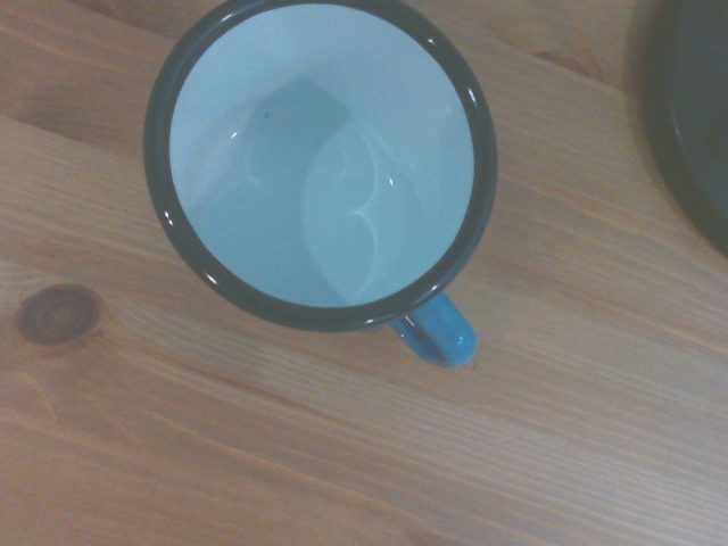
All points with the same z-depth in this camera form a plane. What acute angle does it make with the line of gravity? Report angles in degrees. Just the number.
79
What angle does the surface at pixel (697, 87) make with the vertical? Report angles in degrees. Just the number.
86
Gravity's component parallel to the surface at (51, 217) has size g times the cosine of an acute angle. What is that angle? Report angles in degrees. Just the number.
90
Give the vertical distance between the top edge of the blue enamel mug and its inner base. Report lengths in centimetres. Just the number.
8
